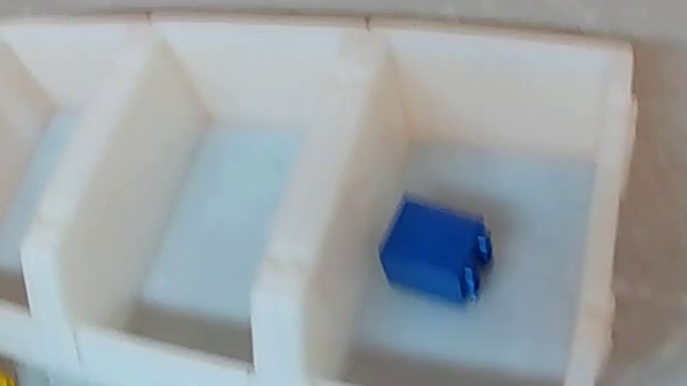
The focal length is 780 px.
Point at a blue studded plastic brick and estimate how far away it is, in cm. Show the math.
Position in the image: (432, 248)
Edges: (422, 297), (451, 208)
Apparent size = sqrt((451 - 422)^2 + (297 - 208)^2) = 94 px
Actual size ≈ 4.3 cm
Depth = focal length * actual size / apparent size = 780 * 4.3 / 94 = 35.7 cm
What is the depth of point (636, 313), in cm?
33.4
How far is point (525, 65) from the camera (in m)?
0.330
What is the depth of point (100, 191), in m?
0.356
